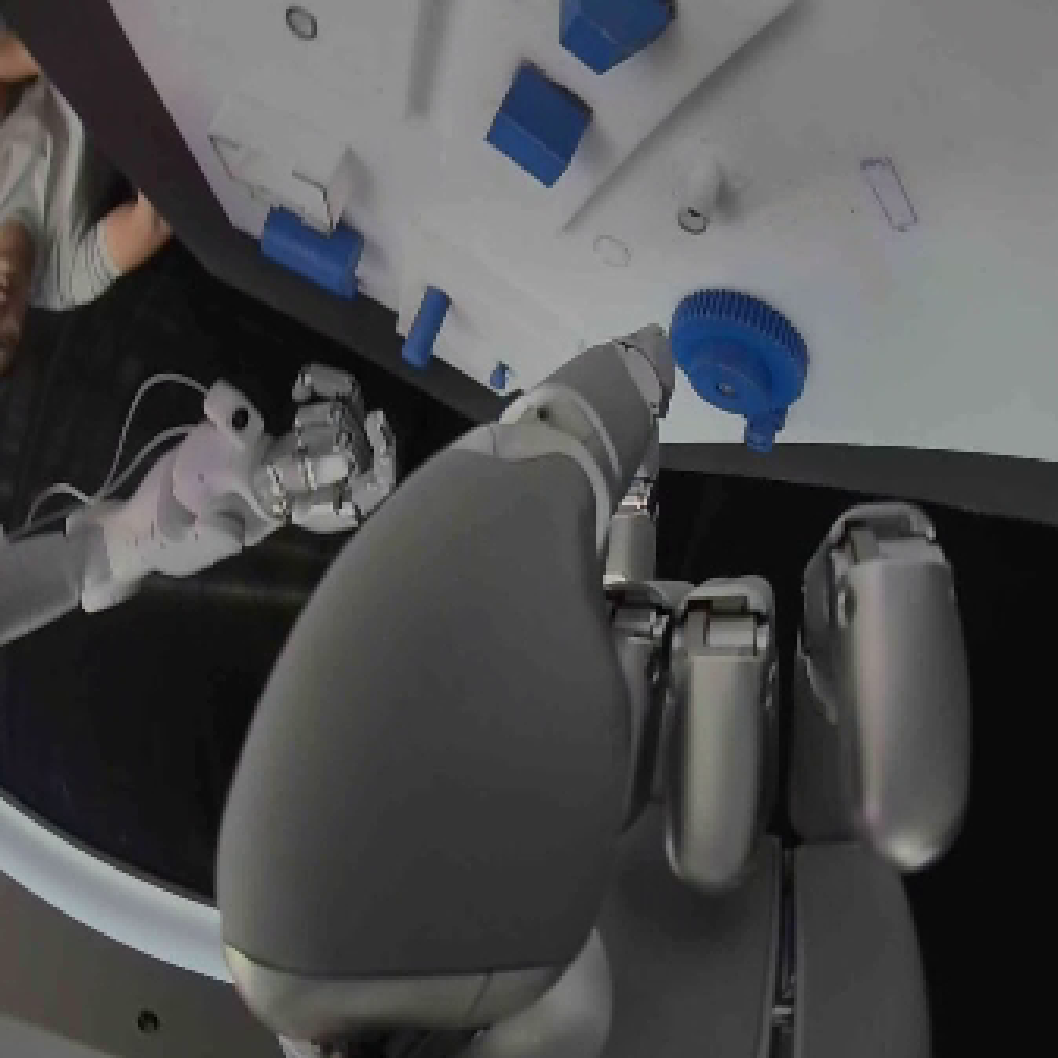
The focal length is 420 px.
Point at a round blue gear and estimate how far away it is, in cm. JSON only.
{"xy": [736, 353], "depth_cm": 14.6}
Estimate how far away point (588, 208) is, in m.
0.14
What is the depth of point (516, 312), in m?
0.22
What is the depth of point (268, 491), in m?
0.32
